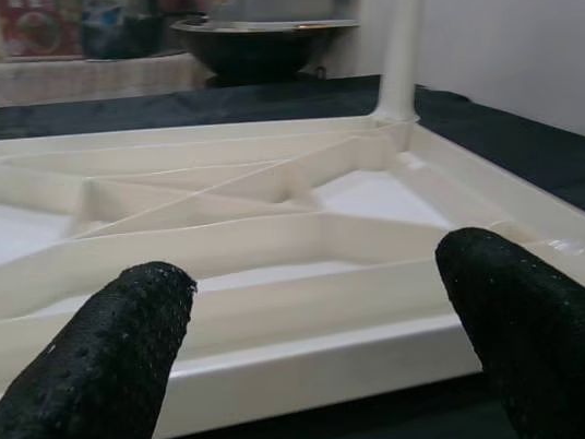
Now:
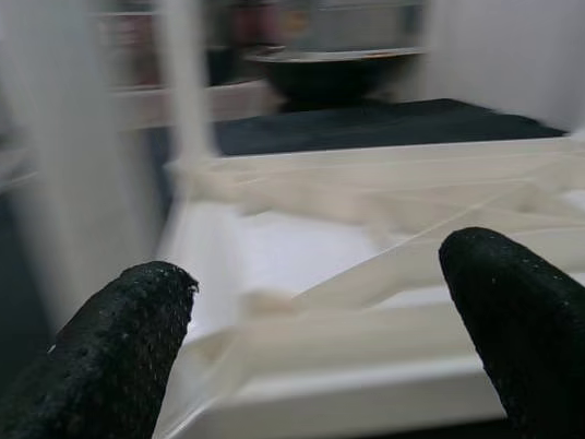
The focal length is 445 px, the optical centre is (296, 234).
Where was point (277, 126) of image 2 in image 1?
[197, 102]
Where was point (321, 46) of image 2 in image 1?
[248, 15]
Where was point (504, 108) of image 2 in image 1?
[436, 85]
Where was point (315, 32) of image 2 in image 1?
[242, 0]
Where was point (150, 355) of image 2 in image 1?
on the gripper
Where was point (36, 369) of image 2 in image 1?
on the gripper
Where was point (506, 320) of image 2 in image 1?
on the gripper
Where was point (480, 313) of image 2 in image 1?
on the gripper
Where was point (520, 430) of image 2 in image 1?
on the gripper
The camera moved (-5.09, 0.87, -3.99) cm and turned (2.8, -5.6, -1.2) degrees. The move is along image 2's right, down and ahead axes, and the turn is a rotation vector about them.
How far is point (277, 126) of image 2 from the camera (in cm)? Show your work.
Same point in image 1: (197, 102)
Lens distortion: small
With the camera's turn undone = (197, 102) rotated by (-2.8, 5.6, 1.2) degrees = (245, 126)
Disparity in x = 245 − 277 = -32 px
Pixels from centre = 245 − 296 = -51 px
Depth = (focal length × move right − pixels from centre × move ahead) ÷ disparity = (445 × (-5.09) − (-51) × (-3.99)) ÷ (-32) = (-2265.05 − 203.49) ÷ (-32) = -2468.54 ÷ (-32) = 77.1 cm
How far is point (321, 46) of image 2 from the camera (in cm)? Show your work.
Same point in image 1: (248, 15)
Lens distortion: small
With the camera's turn undone = (248, 15) rotated by (-2.8, 5.6, 1.2) degrees = (297, 42)
Disparity in x = 297 − 321 = -24 px
Pixels from centre = 297 − 296 = 1 px
Depth = (focal length × move right − pixels from centre × move ahead) ÷ disparity = (445 × (-5.09) − 1 × (-3.99)) ÷ (-24) = (-2265.05 − (-3.99)) ÷ (-24) = -2261.06 ÷ (-24) = 94.2 cm
